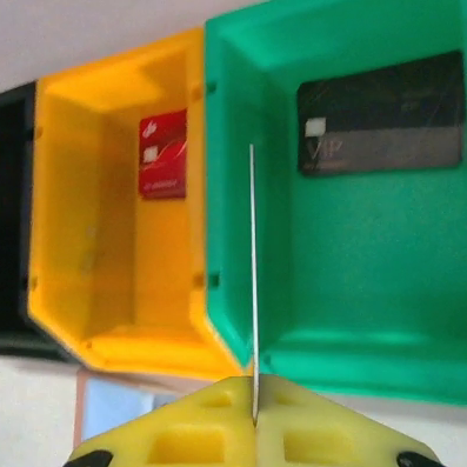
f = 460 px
Prompt: Roughly how long would you say the yellow bin at (98, 247) is?
Response: Roughly 17.9 cm

Prompt: Could you tell me how far apart the dark red card at (164, 153) and the green bin at (368, 294) really are?
Response: Roughly 15.7 cm

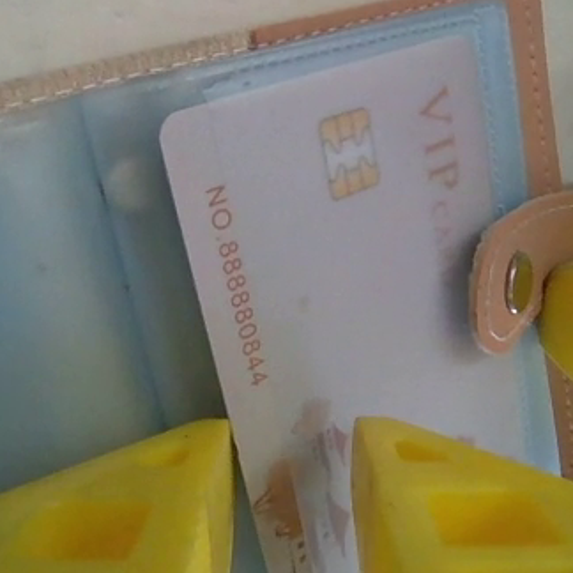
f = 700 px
Prompt: Roughly how long would you say the gold chip at (347, 154) is?
Response: Roughly 1.2 cm

Prompt: Could you tell me how far apart the gold chip at (347, 154) and the white VIP card at (315, 283) really are?
Response: Roughly 1.9 cm

